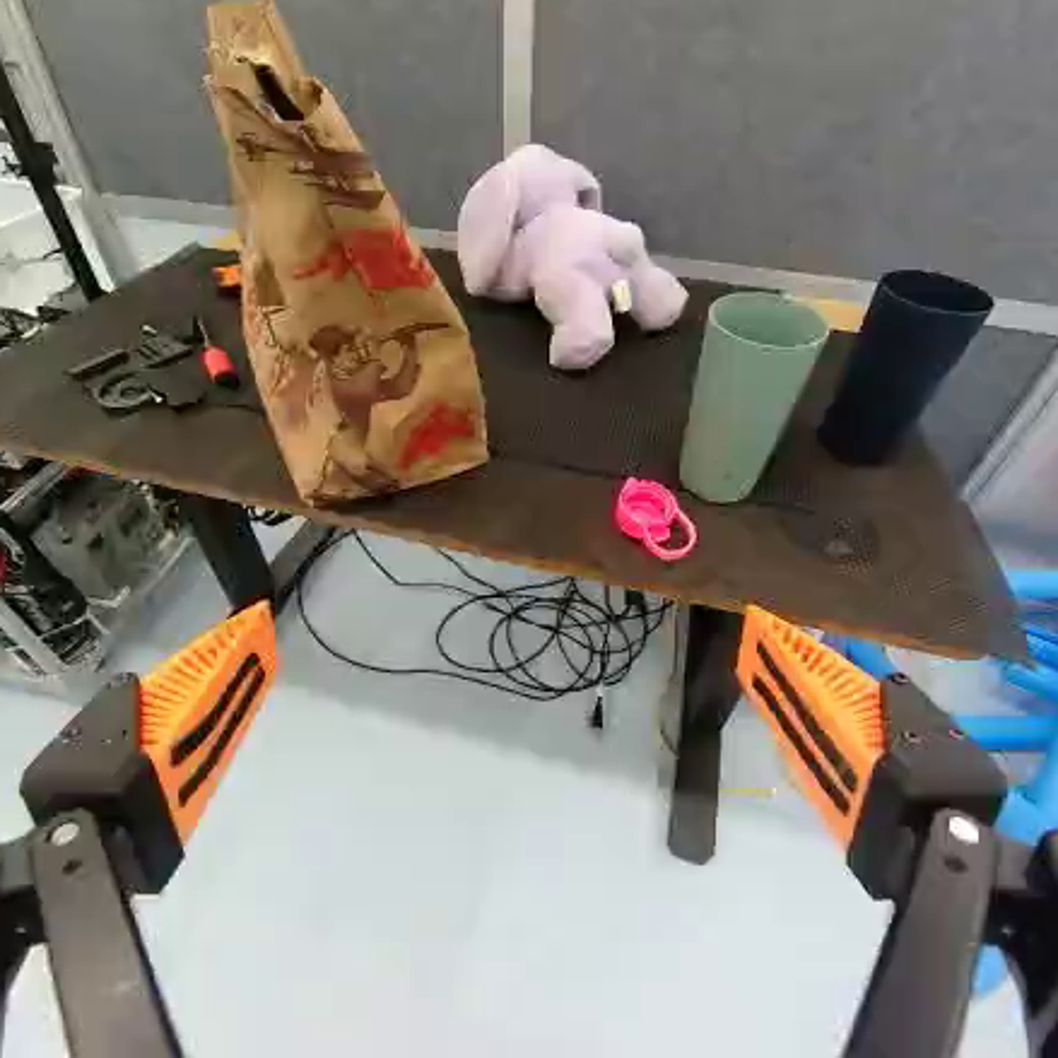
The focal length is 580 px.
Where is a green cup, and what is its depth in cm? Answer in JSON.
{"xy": [745, 425], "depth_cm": 47.7}
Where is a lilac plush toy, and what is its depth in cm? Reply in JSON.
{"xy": [538, 237], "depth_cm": 72.4}
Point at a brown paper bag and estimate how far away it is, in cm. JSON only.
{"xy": [355, 333], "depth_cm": 42.1}
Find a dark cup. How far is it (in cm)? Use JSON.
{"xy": [924, 321], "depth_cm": 48.0}
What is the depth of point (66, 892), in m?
0.095
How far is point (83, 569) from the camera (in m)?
1.018
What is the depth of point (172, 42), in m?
0.878
